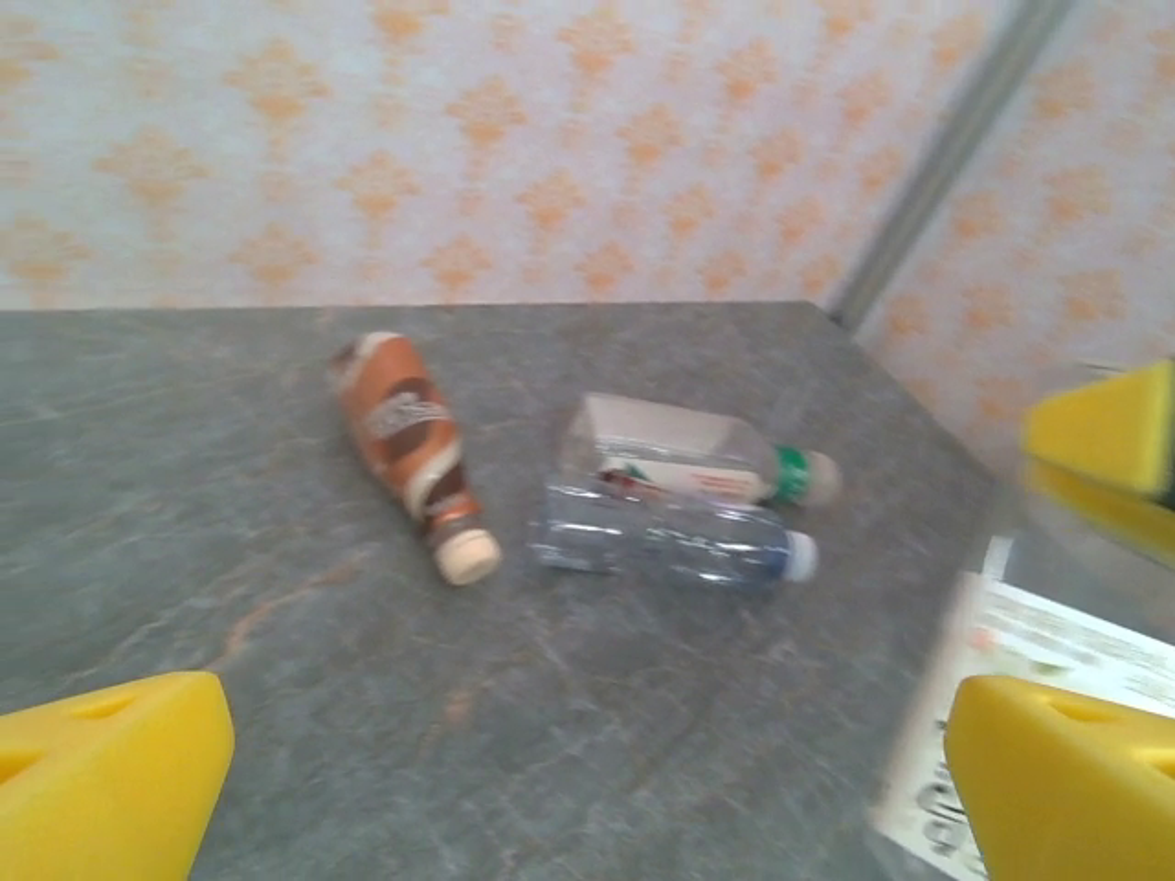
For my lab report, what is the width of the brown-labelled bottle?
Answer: around 5.5 cm
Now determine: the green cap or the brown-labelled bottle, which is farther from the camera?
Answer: the green cap
